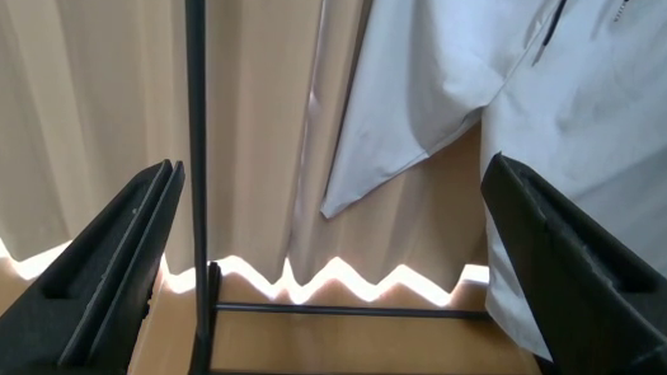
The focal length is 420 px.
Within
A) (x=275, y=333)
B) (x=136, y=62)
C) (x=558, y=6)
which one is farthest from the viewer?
(x=275, y=333)

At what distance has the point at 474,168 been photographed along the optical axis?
29.52 inches

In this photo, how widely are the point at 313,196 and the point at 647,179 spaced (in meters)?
0.47

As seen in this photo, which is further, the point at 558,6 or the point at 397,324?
the point at 397,324

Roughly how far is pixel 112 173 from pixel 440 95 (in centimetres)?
58.4

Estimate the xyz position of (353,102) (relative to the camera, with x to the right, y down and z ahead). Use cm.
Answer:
(2.9, -13.2, 64.2)

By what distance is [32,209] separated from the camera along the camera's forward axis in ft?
2.54

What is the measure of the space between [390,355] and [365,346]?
2.08 inches

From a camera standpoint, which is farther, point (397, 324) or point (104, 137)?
point (397, 324)

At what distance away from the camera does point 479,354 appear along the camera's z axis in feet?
2.88

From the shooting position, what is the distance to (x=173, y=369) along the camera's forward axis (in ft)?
2.42

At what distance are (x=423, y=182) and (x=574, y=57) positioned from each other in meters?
0.35

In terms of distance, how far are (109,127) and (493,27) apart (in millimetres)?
601

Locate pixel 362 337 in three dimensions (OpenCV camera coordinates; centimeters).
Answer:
(5.8, 30.8, 86.0)

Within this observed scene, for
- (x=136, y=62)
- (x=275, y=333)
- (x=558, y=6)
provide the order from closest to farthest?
(x=558, y=6), (x=136, y=62), (x=275, y=333)

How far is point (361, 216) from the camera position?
33.15 inches

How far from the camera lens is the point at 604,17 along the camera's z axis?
438mm

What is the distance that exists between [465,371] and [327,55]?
0.67 m

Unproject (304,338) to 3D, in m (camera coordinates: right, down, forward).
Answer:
(-0.061, 0.305, 0.836)

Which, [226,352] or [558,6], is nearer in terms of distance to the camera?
[558,6]

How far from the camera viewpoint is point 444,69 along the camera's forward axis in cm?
53.7

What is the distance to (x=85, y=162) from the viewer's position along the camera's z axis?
2.285ft

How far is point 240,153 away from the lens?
757 millimetres
